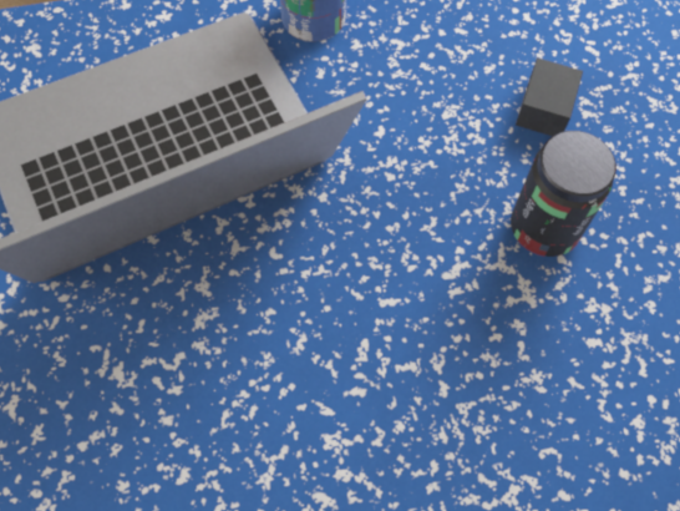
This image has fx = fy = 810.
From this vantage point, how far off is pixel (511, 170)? Approximately 33.5 in.
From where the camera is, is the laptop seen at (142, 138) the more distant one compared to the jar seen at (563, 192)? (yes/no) Yes.
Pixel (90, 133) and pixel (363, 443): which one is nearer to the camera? Pixel (363, 443).
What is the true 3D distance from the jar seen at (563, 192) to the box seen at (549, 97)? Approximately 7.2 in.
